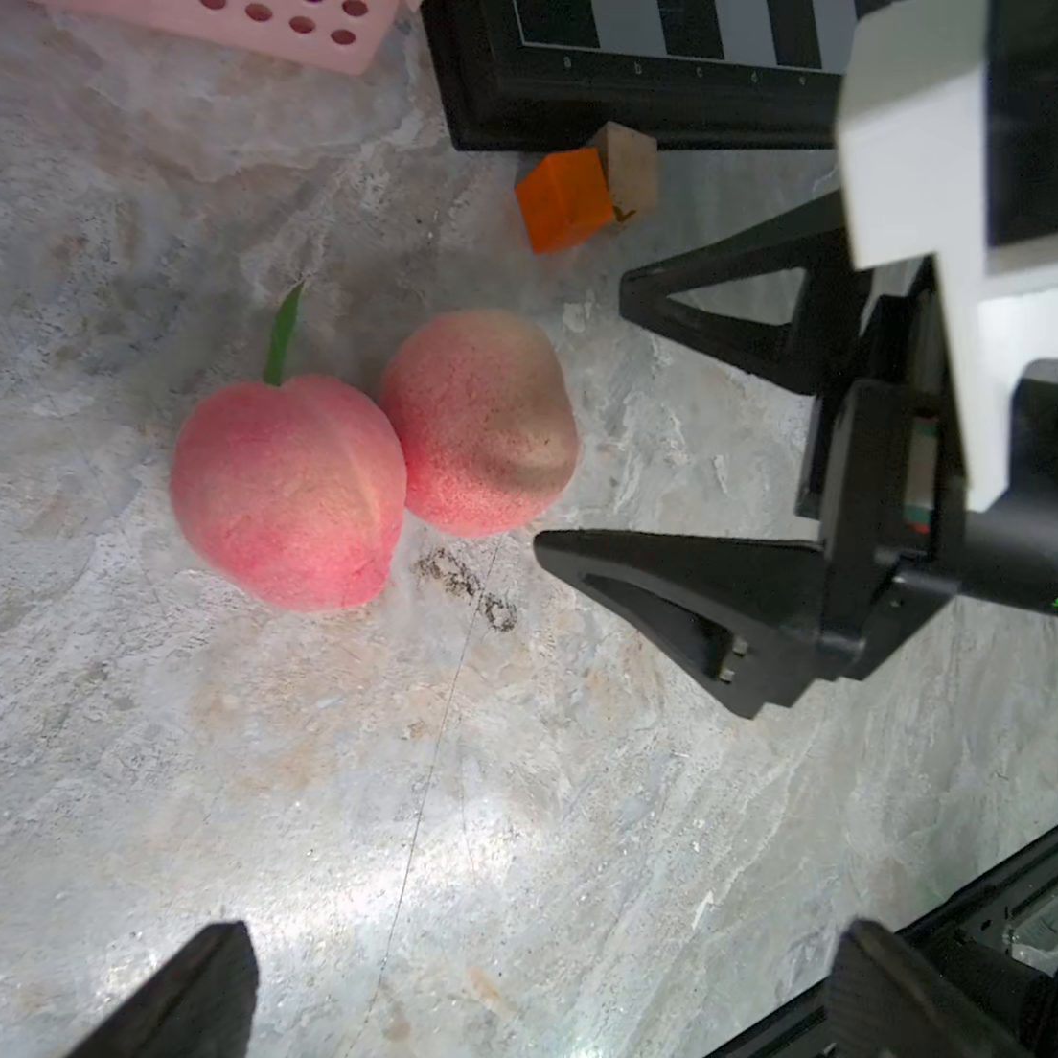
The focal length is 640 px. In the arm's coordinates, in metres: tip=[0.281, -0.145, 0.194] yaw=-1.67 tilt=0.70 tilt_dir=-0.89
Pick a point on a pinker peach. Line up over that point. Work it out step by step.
Pinker peach: at (292, 494)
Going straight down, the gripper lands at: (292, 721)
Gap right in the image: about -0.011 m
Gap up in the image: about 0.078 m
Image right, in the arm's axes = (cos(yaw), sin(yaw)) = (cos(-1.67), sin(-1.67)) = (-0.099, -0.995)
Image up, in the arm's axes = (-sin(yaw), cos(yaw)) = (0.995, -0.099)
Move = gap right * image right + gap up * image up = -0.011 * (-0.099, -0.995) + 0.078 * (0.995, -0.099) = (0.079, 0.003) m
Goal = tip + move = (0.281, -0.145) + (0.079, 0.003) = (0.360, -0.142) m
Length of the move = sqrt(0.079^2 + 0.003^2) = 0.079 m
Lined up before moving (within 0.02 m)? 0.079 >= 0.02, so no
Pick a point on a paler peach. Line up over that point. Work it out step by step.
Paler peach: at (486, 423)
Going straight down, the gripper lands at: (292, 721)
Gap right in the image: about 0.055 m
Gap up in the image: about 0.106 m
Image right, in the arm's axes = (cos(yaw), sin(yaw)) = (cos(-1.67), sin(-1.67)) = (-0.099, -0.995)
Image up, in the arm's axes = (-sin(yaw), cos(yaw)) = (0.995, -0.099)
Move = gap right * image right + gap up * image up = 0.055 * (-0.099, -0.995) + 0.106 * (0.995, -0.099) = (0.100, -0.065) m
Goal = tip + move = (0.281, -0.145) + (0.100, -0.065) = (0.381, -0.210) m
Length of the move = sqrt(0.100^2 + (-0.065)^2) = 0.119 m
Lined up before moving (within 0.02 m)? 0.119 >= 0.02, so no
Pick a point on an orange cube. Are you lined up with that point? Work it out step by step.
Orange cube: at (562, 200)
Going straight down, the gripper lands at: (292, 721)
Gap right in the image: about 0.110 m
Gap up in the image: about 0.213 m
Image right, in the arm's axes = (cos(yaw), sin(yaw)) = (cos(-1.67), sin(-1.67)) = (-0.099, -0.995)
Image up, in the arm's axes = (-sin(yaw), cos(yaw)) = (0.995, -0.099)
Move = gap right * image right + gap up * image up = 0.110 * (-0.099, -0.995) + 0.213 * (0.995, -0.099) = (0.201, -0.131) m
Goal = tip + move = (0.281, -0.145) + (0.201, -0.131) = (0.482, -0.276) m
Length of the move = sqrt(0.201^2 + (-0.131)^2) = 0.240 m
Lined up (within 0.02 m)? 0.240 >= 0.02, so no
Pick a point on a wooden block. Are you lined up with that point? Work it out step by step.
Wooden block: at (628, 163)
Going straight down, the gripper lands at: (292, 721)
Gap right in the image: about 0.143 m
Gap up in the image: about 0.236 m
Image right, in the arm's axes = (cos(yaw), sin(yaw)) = (cos(-1.67), sin(-1.67)) = (-0.099, -0.995)
Image up, in the arm's axes = (-sin(yaw), cos(yaw)) = (0.995, -0.099)
Move = gap right * image right + gap up * image up = 0.143 * (-0.099, -0.995) + 0.236 * (0.995, -0.099) = (0.221, -0.166) m
Goal = tip + move = (0.281, -0.145) + (0.221, -0.166) = (0.502, -0.311) m
Length of the move = sqrt(0.221^2 + (-0.166)^2) = 0.276 m
Lined up (within 0.02 m)? 0.276 >= 0.02, so no
